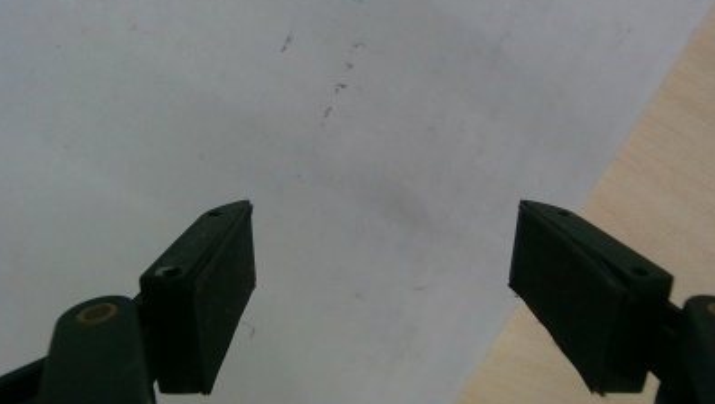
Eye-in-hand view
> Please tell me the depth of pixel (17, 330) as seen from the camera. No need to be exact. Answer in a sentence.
The depth is 18 cm.
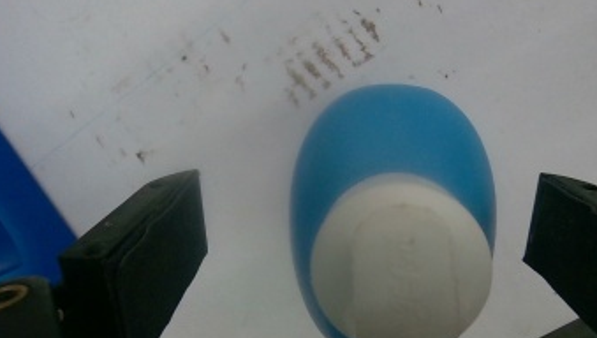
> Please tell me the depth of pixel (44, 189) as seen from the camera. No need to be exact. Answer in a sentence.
The depth is 30 cm.
